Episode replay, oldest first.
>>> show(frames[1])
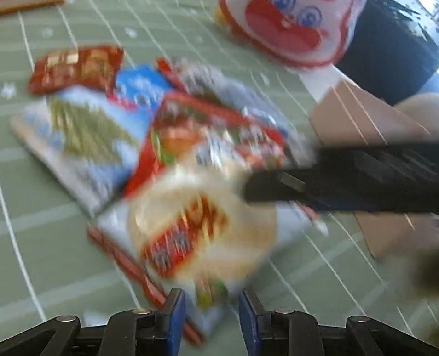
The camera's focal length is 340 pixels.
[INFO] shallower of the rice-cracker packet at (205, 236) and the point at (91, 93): The rice-cracker packet at (205, 236)
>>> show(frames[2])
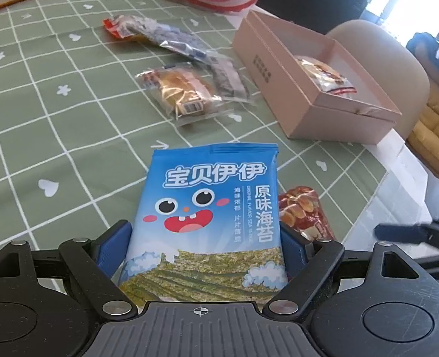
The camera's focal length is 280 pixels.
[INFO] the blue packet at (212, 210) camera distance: 14.6 centimetres
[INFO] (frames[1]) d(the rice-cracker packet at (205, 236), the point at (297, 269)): 10.5 centimetres
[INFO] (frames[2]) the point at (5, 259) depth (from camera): 7.2 centimetres
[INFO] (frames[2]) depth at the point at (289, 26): 39.6 centimetres
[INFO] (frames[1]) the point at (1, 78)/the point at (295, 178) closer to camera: The point at (295, 178)
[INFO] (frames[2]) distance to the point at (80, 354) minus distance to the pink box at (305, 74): -23.2 centimetres
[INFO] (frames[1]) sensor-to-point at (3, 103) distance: 21.7 centimetres
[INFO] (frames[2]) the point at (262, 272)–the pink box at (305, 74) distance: 22.9 centimetres
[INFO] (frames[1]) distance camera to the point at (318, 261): 25.3 centimetres
